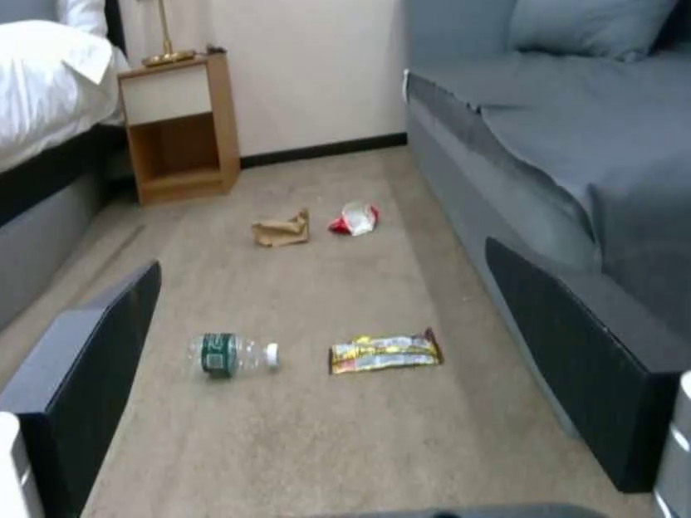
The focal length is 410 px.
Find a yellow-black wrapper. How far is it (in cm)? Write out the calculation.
Pixel: (384, 350)
Edge pixels: (329, 356), (438, 346)
Size in pixels = sqrt((438 - 329)^2 + (356 - 346)^2) = 109 px
True size ≈ 20.6 cm
Depth = focal length * true size / size in pixels = 410 * 20.6 / 109 = 77.5 cm
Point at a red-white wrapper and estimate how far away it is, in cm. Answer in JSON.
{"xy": [356, 217], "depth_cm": 126.3}
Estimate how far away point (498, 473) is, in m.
0.551
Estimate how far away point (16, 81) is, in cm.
117.3
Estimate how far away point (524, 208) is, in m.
0.610
